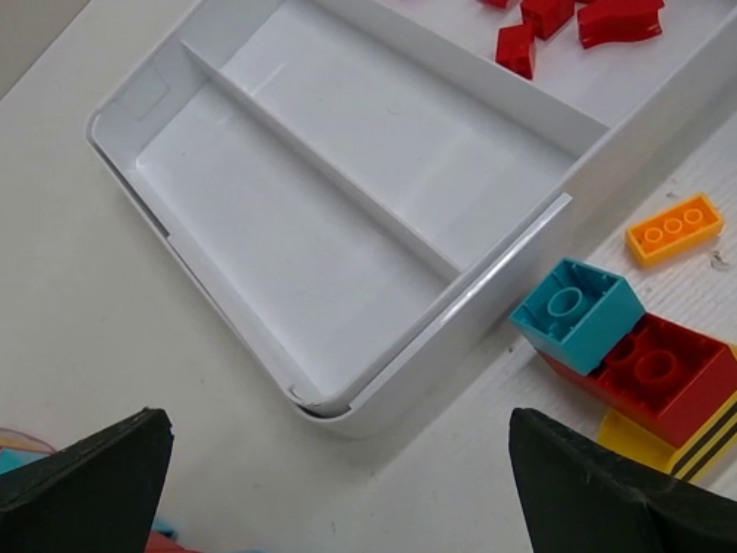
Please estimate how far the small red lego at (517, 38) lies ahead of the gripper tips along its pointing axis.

20.7cm

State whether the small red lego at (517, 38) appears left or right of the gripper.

right

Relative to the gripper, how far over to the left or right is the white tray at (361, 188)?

0.8cm to the right

